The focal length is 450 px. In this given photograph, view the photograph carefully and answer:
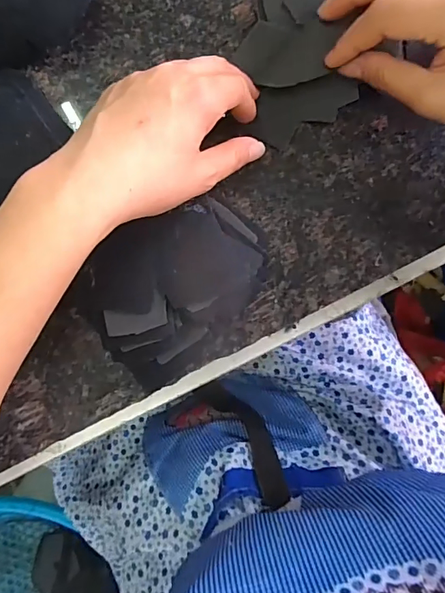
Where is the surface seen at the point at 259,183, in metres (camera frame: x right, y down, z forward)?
(0.026, -0.082, 0.320)

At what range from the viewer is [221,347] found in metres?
0.33

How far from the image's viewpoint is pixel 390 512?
0.34 m

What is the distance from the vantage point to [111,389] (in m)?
0.33

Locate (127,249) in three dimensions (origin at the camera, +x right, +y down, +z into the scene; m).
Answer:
(-0.058, -0.029, 0.272)

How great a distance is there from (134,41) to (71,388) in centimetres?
25.6

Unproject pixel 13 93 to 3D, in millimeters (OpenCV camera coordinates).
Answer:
(-146, -142, 287)

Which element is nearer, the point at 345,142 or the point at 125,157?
the point at 125,157

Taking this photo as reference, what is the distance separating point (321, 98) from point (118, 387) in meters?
0.25

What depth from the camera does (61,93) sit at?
305mm

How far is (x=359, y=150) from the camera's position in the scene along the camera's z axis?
321mm

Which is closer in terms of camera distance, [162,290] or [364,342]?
[162,290]

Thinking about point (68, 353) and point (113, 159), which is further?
point (68, 353)

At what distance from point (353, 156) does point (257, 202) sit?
76mm

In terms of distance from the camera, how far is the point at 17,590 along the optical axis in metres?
0.84

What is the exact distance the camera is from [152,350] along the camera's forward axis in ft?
0.94

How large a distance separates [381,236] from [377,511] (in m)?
0.19

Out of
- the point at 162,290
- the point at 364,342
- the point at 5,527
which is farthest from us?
the point at 5,527

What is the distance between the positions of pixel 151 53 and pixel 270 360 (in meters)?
0.29

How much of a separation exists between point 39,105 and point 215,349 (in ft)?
0.70

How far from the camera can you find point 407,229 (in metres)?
0.33

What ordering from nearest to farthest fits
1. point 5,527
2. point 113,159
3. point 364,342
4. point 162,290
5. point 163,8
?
point 113,159
point 162,290
point 163,8
point 364,342
point 5,527

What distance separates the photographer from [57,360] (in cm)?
32.2
